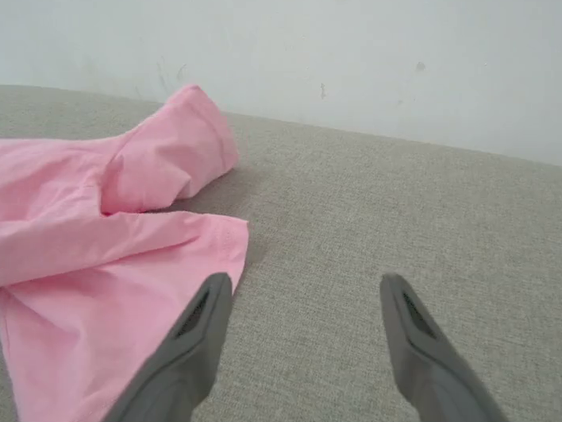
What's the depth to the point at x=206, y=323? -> 9.0 centimetres
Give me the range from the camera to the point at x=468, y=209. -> 28.9 centimetres
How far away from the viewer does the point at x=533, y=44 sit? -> 43.2 centimetres
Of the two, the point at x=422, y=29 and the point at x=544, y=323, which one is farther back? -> The point at x=422, y=29
